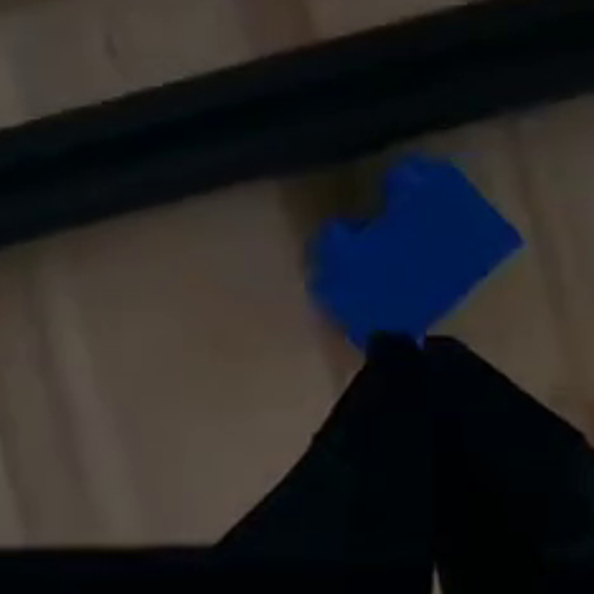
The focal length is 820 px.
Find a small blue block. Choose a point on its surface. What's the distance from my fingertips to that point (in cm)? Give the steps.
Where the fingertips would meet: at (426, 369), depth ≈ 11.0 cm
Small blue block: at (409, 252), depth ≈ 13.8 cm
Forward = object depth − fingertip depth = 13.8 − 11.0 = 2.8 cm
Right of the fingertips ≈ 0.0 cm
Down from the fingertips ≈ -1.5 cm
Distance = √(forward² + right² + down²) = √(2.8² + 0.0² + (-1.5)²) = 3.2 cm
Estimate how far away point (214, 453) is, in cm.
16.9
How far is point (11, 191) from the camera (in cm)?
15.1
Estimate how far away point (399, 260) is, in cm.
13.8
